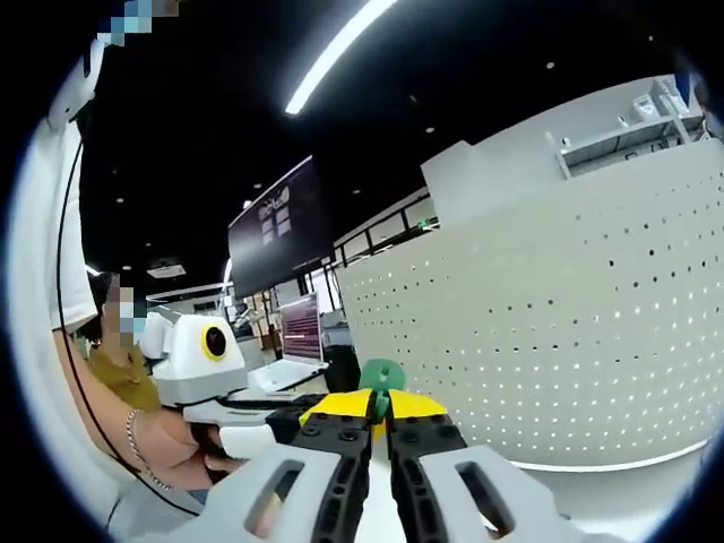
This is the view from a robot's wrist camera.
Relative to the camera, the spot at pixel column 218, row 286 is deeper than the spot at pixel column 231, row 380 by 462 cm.
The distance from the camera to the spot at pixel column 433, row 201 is 297 cm.
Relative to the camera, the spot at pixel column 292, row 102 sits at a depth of 137 cm.
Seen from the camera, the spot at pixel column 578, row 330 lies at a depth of 18 cm.
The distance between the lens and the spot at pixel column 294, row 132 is 216 cm.
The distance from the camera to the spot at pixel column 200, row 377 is 12 cm.
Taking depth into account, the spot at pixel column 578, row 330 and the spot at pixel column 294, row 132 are 280 cm apart.
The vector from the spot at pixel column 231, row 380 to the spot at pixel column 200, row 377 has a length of 3 cm.
